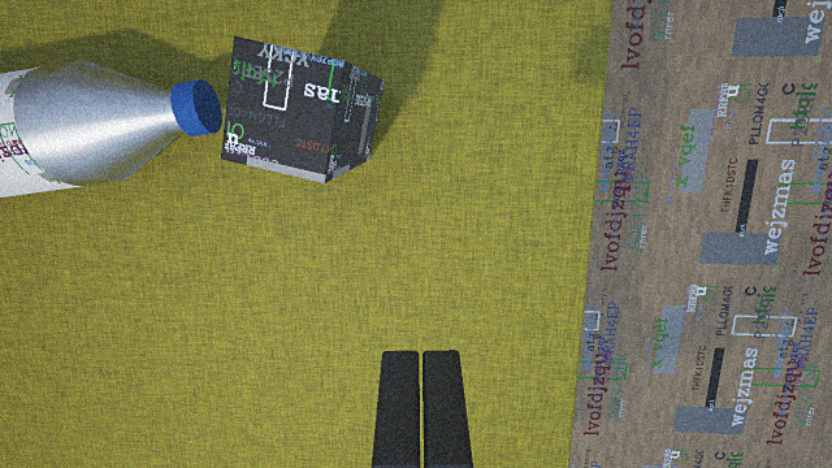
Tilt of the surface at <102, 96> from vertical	52 degrees
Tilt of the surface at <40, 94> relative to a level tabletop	28 degrees
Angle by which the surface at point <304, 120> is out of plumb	90 degrees
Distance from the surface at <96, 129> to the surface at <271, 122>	12 cm
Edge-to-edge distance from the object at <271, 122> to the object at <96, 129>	4 cm
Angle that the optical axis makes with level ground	75 degrees
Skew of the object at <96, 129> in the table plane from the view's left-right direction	8 degrees
